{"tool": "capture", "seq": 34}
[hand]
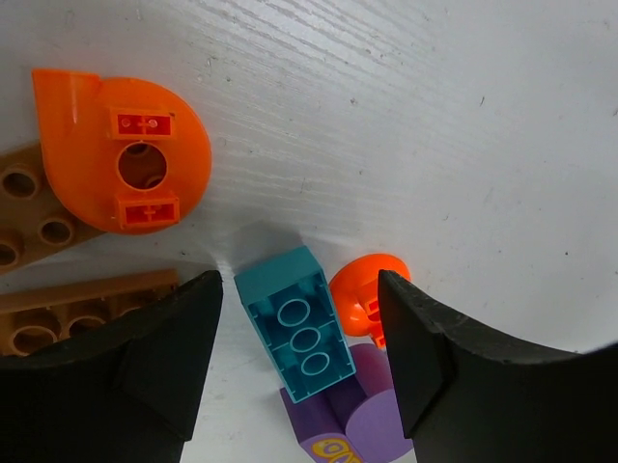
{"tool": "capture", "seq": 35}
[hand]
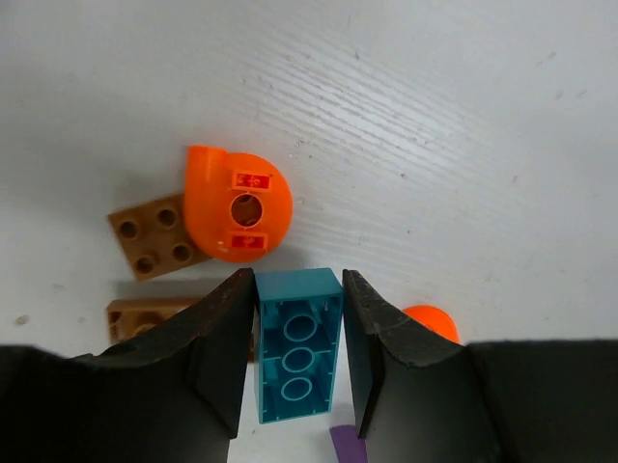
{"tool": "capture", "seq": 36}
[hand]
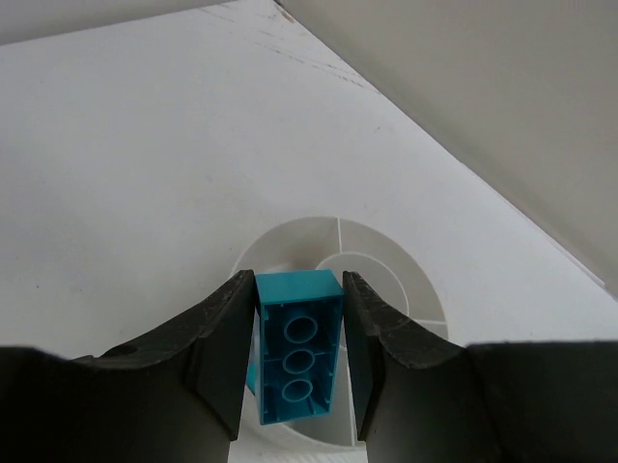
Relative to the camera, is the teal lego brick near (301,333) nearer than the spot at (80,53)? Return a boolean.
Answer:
true
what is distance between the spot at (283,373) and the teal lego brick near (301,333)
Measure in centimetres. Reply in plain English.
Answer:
Somewhere around 2 centimetres.
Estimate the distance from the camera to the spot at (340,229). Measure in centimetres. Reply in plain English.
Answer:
28 centimetres.
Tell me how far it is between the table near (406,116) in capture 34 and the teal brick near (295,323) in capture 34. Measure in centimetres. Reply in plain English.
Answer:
~9 centimetres
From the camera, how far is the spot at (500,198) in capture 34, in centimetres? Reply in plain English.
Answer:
Roughly 19 centimetres from the viewpoint.
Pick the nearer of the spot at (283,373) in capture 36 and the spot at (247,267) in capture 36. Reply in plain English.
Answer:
The spot at (283,373) in capture 36, I think.
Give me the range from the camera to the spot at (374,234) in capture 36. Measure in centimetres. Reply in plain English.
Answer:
The camera is 28 centimetres from the spot at (374,234) in capture 36.
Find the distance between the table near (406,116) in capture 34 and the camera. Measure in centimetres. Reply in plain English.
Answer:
15 centimetres, roughly.
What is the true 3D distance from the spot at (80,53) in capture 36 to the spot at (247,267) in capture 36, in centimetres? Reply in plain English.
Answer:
About 34 centimetres apart.
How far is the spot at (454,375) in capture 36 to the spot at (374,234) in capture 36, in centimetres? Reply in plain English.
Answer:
About 24 centimetres apart.
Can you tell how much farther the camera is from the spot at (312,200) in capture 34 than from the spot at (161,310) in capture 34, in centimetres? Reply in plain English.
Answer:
Estimated 5 centimetres.
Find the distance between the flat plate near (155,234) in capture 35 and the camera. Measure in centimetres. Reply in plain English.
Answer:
About 16 centimetres.
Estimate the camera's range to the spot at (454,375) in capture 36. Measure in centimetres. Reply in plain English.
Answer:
Close to 4 centimetres.
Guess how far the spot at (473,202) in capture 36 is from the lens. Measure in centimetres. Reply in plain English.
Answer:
Somewhere near 47 centimetres.
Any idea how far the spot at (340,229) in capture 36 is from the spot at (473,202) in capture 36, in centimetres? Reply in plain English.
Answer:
Close to 27 centimetres.
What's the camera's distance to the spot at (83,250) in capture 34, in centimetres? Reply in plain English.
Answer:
The camera is 13 centimetres from the spot at (83,250) in capture 34.
